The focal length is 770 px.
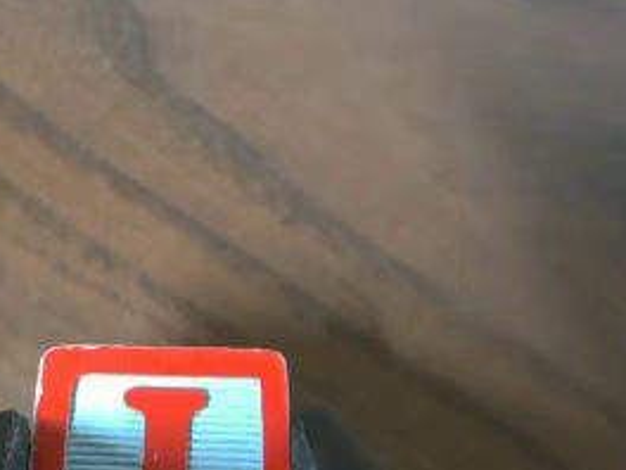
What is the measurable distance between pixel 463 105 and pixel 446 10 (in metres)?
0.023

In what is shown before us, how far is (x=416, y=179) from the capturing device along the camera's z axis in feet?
0.477

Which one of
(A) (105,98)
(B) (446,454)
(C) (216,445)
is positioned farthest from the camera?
(A) (105,98)

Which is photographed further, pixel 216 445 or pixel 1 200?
pixel 1 200

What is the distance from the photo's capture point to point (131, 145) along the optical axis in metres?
0.143

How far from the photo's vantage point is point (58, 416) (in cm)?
8.1

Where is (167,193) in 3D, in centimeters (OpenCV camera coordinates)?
(-2.7, -0.8, 14.0)

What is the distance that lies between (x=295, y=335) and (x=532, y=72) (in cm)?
7.0

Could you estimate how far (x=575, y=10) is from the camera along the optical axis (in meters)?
0.164

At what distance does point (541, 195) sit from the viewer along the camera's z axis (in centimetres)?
14.6

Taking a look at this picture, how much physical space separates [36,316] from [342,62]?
0.077 meters

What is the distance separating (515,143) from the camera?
0.150 metres

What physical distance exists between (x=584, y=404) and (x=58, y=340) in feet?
0.277

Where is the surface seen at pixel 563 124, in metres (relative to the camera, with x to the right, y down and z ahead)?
(0.045, -0.021, 0.153)

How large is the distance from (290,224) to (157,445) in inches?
2.56

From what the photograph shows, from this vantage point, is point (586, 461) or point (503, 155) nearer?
point (586, 461)

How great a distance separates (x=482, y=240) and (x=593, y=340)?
2.3cm

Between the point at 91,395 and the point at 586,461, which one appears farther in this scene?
the point at 586,461

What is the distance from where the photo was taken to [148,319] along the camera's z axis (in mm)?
130

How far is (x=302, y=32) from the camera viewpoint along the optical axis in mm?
157

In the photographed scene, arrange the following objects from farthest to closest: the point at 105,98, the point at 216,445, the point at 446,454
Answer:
1. the point at 105,98
2. the point at 446,454
3. the point at 216,445

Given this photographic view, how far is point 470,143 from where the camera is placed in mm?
150

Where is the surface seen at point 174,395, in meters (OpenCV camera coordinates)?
(-0.015, 0.017, 0.083)
